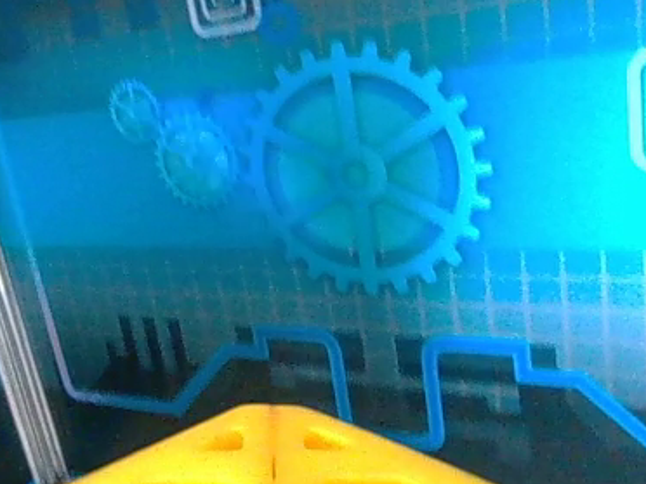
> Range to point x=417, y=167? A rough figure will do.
approx. 72 centimeters
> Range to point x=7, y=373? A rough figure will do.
approx. 105 centimeters
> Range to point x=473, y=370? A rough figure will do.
approx. 79 centimeters
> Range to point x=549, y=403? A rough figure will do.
approx. 77 centimeters
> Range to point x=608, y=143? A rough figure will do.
approx. 64 centimeters
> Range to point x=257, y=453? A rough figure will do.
approx. 8 centimeters
